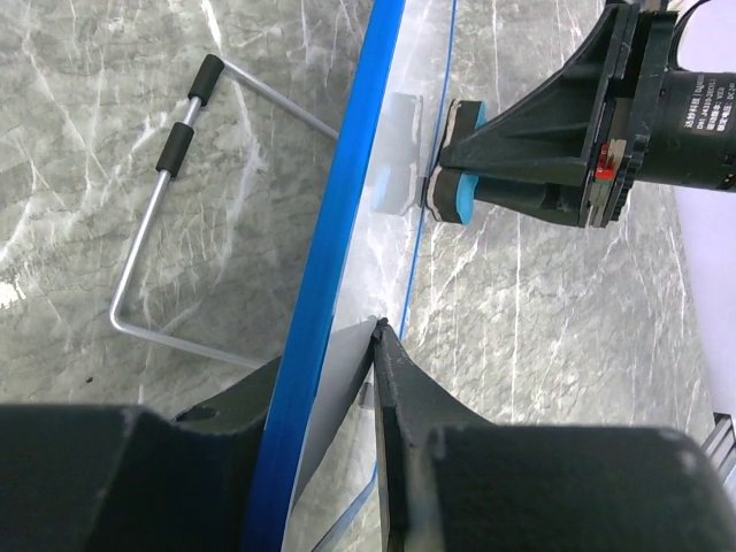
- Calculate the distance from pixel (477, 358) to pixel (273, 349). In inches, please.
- 7.0 in.
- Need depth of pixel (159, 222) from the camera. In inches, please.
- 8.8 in.
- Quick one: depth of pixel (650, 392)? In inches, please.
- 21.4 in.
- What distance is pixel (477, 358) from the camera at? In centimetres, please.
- 35.8 cm.
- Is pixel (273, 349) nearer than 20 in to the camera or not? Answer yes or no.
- Yes.
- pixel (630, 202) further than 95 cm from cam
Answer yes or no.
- No.
